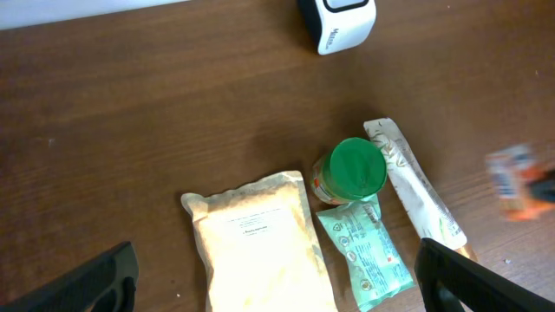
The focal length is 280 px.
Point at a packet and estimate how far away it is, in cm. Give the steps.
Pixel: (255, 234)
Opposite edges: (205, 265), (316, 239)
Apparent size = sqrt((316 - 205)**2 + (265 - 239)**2) = 114 px
Physical size ~ 13.3 cm
Distance from the camera = focal length * physical size / apparent size = 280 * 13.3 / 114 = 32.7 cm
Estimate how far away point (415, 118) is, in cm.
42.9
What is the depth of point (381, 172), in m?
0.304
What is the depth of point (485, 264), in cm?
38.3
